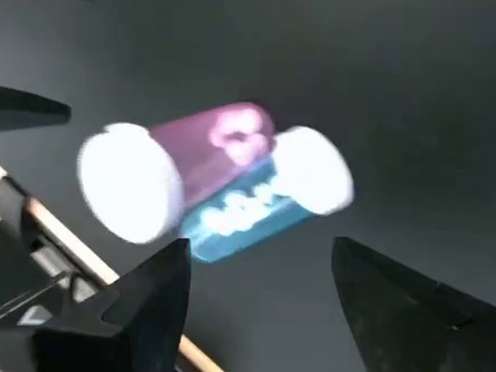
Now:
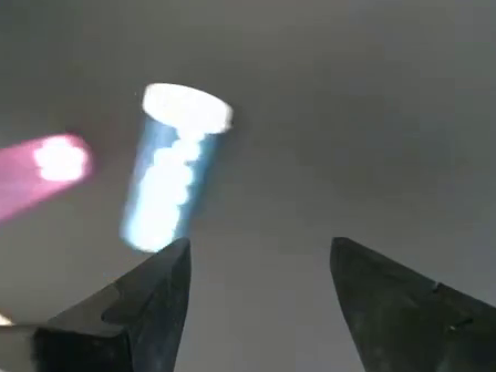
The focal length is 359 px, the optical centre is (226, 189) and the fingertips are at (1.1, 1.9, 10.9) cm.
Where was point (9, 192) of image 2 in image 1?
[198, 168]
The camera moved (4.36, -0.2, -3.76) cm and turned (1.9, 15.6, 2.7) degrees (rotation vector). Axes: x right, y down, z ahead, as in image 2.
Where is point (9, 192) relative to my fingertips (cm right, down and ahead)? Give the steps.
In image 1: (198, 168)
Lens distortion: small
Without the rotation = (198, 168) rotated by (-1.9, -15.6, -2.7) degrees = (94, 183)
Parallax in x = 94 - 9 = 85 px
Pixels from centre = 94 - 226 = -132 px
Depth = (focal length * move right - pixels from centre * move ahead) / parallax = (359 * 4.36 - (-132) * (-3.76)) / 85 = (1565.24 - 496.32) / 85 = 1068.92 / 85 = 12.6 cm
Right of the camera = (x - centre x) * depth / focal length = (9 - 226) * 12.6 / 359 = -7.6 cm
Down from the camera = (y - centre y) * depth / focal length = (192 - 189) * 12.6 / 359 = 0.1 cm
From the fingertips = (right, down, depth) - fingertips = (-7.6, 0.1, 12.6) - (1.1, 1.9, 10.9) = (-8.7, -1.8, 1.7) cm
If I closed now, would that point be between the fingertips? no
